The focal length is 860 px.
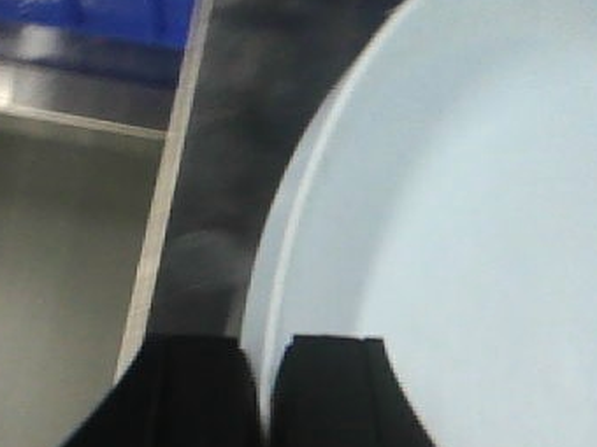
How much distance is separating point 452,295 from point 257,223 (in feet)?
0.245

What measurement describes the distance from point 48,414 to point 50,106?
0.488m

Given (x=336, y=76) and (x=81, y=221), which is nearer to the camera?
(x=336, y=76)

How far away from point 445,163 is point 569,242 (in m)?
0.039

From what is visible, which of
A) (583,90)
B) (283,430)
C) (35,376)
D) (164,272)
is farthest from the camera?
(35,376)

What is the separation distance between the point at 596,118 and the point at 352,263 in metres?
0.078

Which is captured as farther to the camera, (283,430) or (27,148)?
(27,148)

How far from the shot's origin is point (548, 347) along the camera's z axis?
0.197m

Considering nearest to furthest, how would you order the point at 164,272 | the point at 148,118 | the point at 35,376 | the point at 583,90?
the point at 583,90 → the point at 164,272 → the point at 148,118 → the point at 35,376

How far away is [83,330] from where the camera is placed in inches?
41.36

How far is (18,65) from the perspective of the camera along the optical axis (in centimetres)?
67.6

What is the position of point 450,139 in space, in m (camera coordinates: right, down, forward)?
(0.032, -0.018, 0.186)

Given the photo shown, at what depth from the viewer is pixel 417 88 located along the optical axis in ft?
0.577

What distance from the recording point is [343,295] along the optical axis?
16.5 centimetres

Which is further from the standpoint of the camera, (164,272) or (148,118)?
(148,118)

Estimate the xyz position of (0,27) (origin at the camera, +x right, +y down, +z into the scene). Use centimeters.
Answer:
(-23.8, -15.7, 67.8)

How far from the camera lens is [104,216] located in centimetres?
108.7

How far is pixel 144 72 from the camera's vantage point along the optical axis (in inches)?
27.06

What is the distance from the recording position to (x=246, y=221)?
243 millimetres

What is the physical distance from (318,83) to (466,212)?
8.3 centimetres

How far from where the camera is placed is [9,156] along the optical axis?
1091 mm

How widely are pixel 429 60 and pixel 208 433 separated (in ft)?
0.340

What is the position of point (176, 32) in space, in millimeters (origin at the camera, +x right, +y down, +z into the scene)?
(-94, -147, 662)
